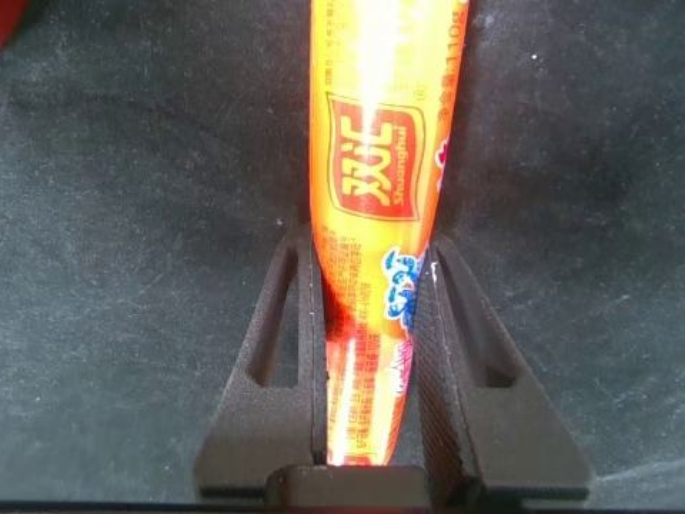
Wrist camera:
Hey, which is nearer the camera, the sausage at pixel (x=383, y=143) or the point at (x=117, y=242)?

Going with the sausage at pixel (x=383, y=143).

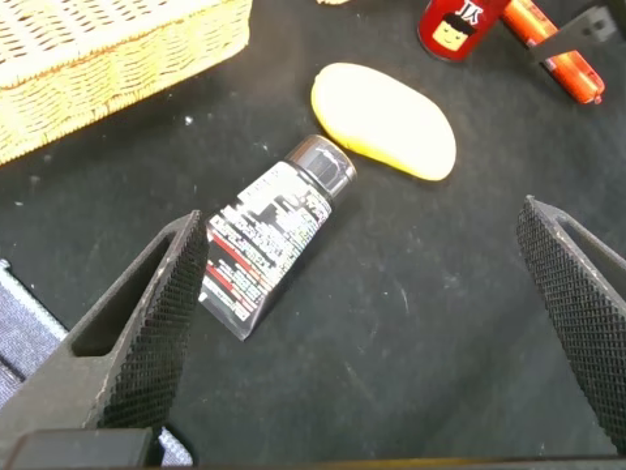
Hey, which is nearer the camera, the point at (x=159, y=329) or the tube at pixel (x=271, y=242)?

Going with the point at (x=159, y=329).

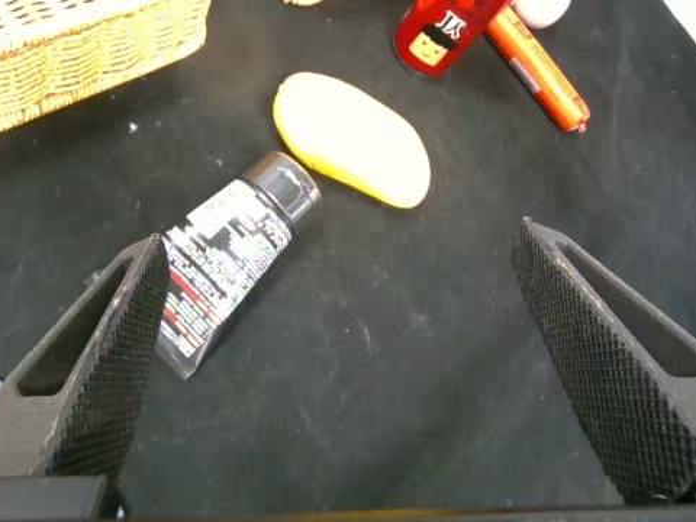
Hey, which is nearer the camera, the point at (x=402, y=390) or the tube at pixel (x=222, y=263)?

Going with the tube at pixel (x=222, y=263).

